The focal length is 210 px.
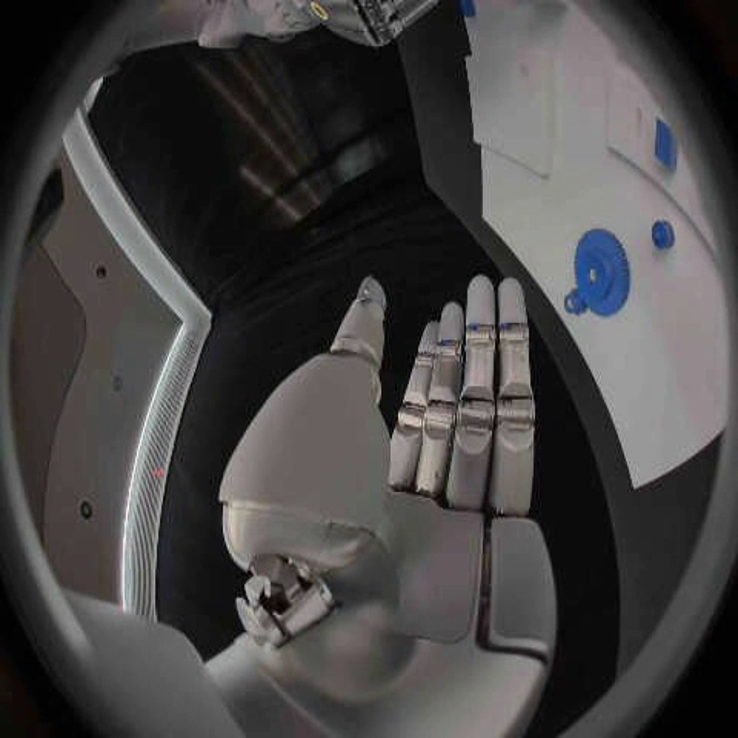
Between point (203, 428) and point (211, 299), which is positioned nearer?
point (203, 428)

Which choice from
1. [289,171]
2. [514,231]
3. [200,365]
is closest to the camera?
[514,231]

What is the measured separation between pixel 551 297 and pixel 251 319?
5.069 feet

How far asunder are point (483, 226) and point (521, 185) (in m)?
0.17

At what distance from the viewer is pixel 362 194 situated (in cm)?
115.6

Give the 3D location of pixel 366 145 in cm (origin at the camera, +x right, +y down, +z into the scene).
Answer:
(-3.4, -100.9, 91.6)

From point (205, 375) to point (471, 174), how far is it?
1.75 m

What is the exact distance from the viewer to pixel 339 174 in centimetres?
103.5

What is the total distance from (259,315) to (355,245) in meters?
0.75

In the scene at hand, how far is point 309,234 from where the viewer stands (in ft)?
4.29

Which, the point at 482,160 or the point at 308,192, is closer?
the point at 482,160

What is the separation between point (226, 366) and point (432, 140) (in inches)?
57.43

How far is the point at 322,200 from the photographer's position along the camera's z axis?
3.753 feet

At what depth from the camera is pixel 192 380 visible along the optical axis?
1298 mm

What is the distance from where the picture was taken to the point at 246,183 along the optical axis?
93.7 cm

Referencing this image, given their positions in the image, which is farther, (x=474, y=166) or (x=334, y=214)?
(x=334, y=214)

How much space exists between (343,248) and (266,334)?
0.66 metres

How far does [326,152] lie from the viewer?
922mm

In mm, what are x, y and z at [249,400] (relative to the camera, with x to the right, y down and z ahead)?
(-672, 132, 1023)

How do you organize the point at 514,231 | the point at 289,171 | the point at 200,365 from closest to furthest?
1. the point at 514,231
2. the point at 289,171
3. the point at 200,365

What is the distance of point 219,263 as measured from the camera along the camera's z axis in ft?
4.20

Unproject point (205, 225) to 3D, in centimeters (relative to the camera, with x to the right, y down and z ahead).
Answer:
(-115.4, -80.1, 103.4)

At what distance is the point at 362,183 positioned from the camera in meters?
1.10
